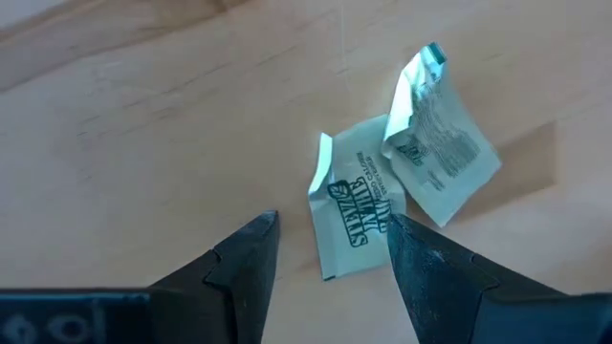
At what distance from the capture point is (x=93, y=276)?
3.90 inches

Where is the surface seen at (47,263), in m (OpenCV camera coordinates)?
(-0.080, 0.027, 0.094)

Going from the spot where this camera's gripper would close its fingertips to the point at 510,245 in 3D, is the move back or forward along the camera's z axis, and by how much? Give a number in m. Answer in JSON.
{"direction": "forward", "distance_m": 0.029}

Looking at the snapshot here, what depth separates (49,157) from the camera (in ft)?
0.272

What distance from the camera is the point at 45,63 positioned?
7.5 centimetres

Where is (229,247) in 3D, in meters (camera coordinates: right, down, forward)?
(-0.019, 0.018, 0.076)

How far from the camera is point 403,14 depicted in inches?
3.51

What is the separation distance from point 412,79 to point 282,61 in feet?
0.130

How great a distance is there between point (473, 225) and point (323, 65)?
0.301 feet

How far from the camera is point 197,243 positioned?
10.3 cm

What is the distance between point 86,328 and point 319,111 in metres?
0.076

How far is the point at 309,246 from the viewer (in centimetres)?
11.3

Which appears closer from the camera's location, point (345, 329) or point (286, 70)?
point (286, 70)

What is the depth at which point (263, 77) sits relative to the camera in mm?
87

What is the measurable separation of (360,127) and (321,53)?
2.6 cm

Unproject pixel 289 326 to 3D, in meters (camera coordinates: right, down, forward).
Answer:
(-0.008, 0.062, 0.127)

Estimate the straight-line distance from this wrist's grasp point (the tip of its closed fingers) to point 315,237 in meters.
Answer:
0.009

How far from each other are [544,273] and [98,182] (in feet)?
0.639

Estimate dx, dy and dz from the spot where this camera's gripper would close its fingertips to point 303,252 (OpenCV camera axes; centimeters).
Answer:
(-1.2, 0.9, 0.4)

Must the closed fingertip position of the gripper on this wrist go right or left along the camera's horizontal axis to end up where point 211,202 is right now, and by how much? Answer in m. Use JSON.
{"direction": "left", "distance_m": 0.041}

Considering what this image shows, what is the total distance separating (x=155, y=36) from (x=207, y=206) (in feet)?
0.165

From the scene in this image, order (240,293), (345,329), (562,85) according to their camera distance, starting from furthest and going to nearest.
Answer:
(345,329) → (562,85) → (240,293)

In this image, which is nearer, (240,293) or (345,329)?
(240,293)

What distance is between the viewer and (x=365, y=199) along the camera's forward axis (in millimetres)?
105

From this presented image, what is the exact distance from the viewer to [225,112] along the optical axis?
0.291 ft

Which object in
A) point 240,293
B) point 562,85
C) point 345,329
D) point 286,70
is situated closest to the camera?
point 240,293

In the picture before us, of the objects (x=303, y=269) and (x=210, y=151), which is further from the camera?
(x=303, y=269)
